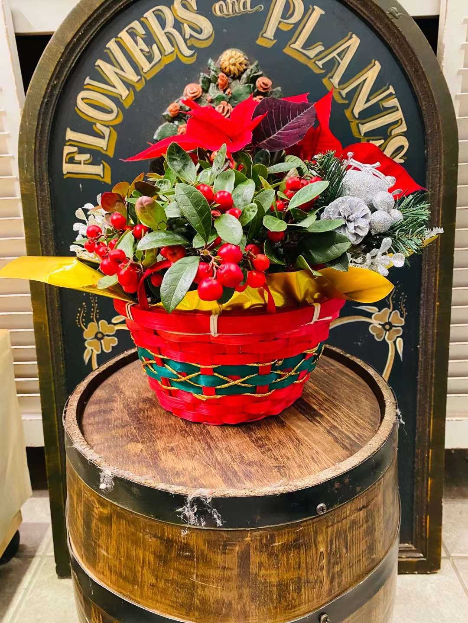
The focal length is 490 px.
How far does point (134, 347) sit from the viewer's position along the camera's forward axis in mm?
1347

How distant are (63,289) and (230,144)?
2.54 ft

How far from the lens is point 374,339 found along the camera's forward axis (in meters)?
1.34

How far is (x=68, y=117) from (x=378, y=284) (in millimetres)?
925

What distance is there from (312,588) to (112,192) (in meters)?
0.63

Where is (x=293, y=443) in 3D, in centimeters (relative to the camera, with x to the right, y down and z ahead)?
(9, 20, 75)

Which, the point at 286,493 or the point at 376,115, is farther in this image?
the point at 376,115

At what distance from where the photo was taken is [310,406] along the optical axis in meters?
0.86

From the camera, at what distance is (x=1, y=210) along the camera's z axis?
1.41m

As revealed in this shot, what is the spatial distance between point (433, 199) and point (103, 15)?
3.00ft

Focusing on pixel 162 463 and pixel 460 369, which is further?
pixel 460 369

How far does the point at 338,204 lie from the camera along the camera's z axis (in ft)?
2.14

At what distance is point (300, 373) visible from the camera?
2.60ft

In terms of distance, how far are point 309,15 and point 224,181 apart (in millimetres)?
769

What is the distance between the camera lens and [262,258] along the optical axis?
583 mm

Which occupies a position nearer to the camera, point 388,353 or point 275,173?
point 275,173

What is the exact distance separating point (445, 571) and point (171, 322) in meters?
1.26

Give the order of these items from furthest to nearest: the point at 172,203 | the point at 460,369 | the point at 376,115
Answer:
1. the point at 460,369
2. the point at 376,115
3. the point at 172,203

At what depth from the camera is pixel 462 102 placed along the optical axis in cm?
128

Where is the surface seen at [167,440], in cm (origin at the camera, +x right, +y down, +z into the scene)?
(-11, 20, 77)

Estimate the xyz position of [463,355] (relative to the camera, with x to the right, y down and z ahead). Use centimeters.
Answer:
(69, 13, 147)

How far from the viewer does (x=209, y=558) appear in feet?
2.06

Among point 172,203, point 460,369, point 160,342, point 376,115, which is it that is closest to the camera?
point 172,203
